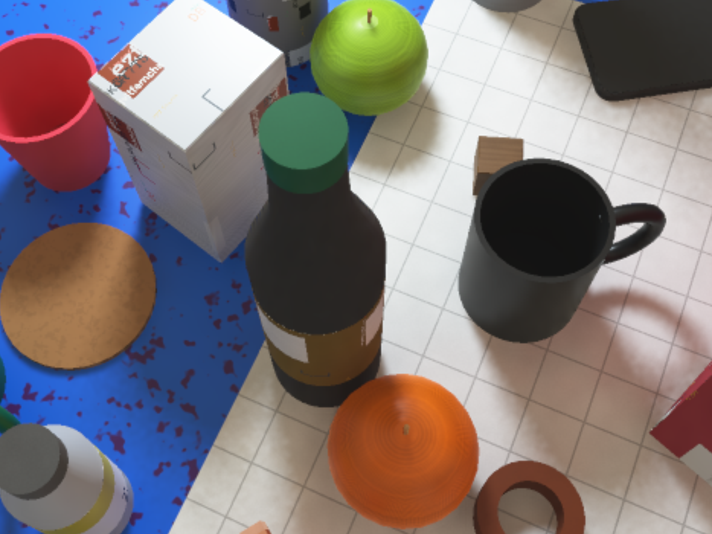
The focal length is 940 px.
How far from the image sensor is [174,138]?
43.4cm

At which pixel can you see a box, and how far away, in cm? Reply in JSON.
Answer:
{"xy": [194, 119], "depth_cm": 43.8}

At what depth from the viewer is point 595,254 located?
487 mm

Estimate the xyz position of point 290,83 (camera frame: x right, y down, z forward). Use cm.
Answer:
(-4.2, -11.8, 59.8)

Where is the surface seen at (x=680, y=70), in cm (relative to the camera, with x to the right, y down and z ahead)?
(19.9, -12.1, 58.7)

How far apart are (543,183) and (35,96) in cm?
30.3

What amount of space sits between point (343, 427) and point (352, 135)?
0.21 meters

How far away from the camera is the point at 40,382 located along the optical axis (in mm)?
518

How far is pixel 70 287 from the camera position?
0.54 meters

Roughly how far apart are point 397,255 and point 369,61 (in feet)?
0.37

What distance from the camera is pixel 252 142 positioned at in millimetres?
484

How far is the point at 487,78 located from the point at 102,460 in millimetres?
330

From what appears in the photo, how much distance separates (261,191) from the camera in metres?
0.53

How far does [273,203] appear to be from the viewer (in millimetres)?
341

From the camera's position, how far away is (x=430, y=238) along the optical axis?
0.55m
